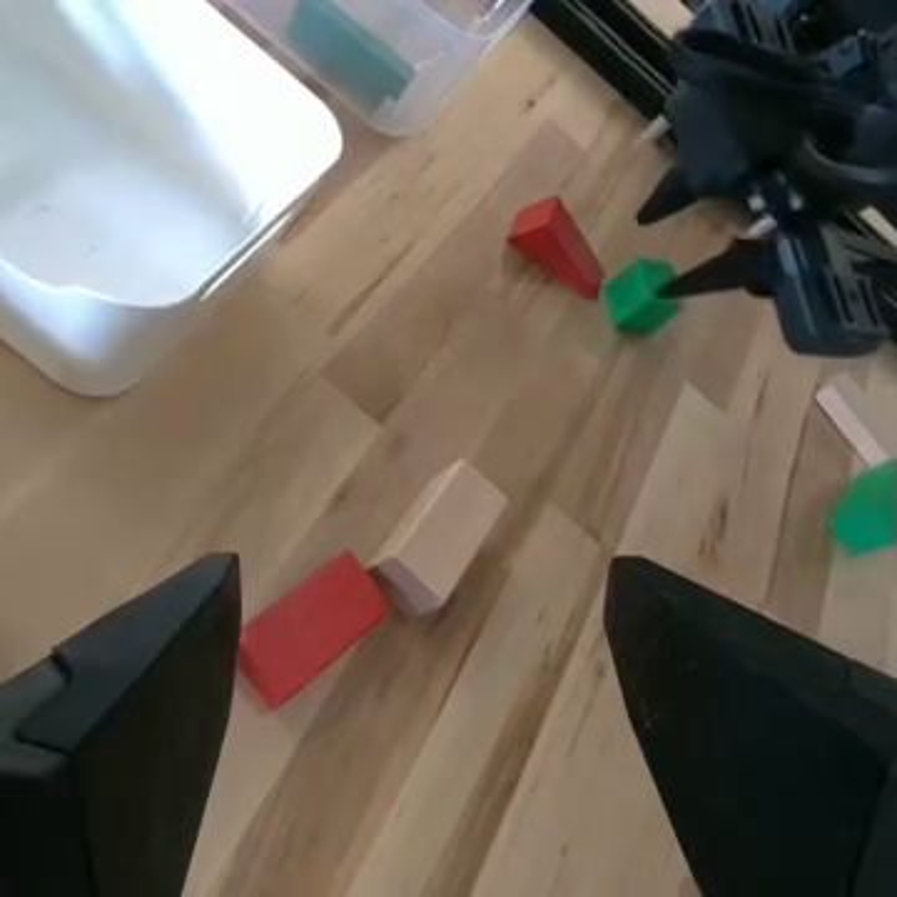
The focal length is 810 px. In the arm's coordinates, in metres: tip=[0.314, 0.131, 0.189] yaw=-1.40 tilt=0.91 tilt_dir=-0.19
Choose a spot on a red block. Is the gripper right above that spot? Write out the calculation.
Red block: pixel (310, 624)
Going straight down, the gripper lands at: (147, 770)
Gap right in the image ≈ 0.052 m
Gap up in the image ≈ 0.053 m
Image right, in the arm's axes = (cos(yaw), sin(yaw)) = (cos(-1.40), sin(-1.40)) = (0.170, -0.985)
Image up, in the arm's axes = (-sin(yaw), cos(yaw)) = (0.985, 0.170)
Move = gap right × image right + gap up × image up = 0.052 × (0.170, -0.985) + 0.053 × (0.985, 0.170) = (0.061, -0.042) m
Target = tip + move = (0.314, 0.131) + (0.061, -0.042) = (0.375, 0.089) m
Length of the move = √(0.061² + (-0.042)²) = 0.074 m
Lined up (within 0.02 m)? 0.074 ≥ 0.02, so no
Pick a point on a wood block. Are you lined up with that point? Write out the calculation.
Wood block: pixel (434, 536)
Going straight down, the gripper lands at: (147, 770)
Gap right in the image ≈ 0.099 m
Gap up in the image ≈ 0.092 m
Image right, in the arm's axes = (cos(yaw), sin(yaw)) = (cos(-1.40), sin(-1.40)) = (0.170, -0.985)
Image up, in the arm's axes = (-sin(yaw), cos(yaw)) = (0.985, 0.170)
Move = gap right × image right + gap up × image up = 0.099 × (0.170, -0.985) + 0.092 × (0.985, 0.170) = (0.107, -0.082) m
Target = tip + move = (0.314, 0.131) + (0.107, -0.082) = (0.421, 0.049) m
Length of the move = √(0.107² + (-0.082)²) = 0.135 m
Lined up (within 0.02 m)? 0.135 ≥ 0.02, so no
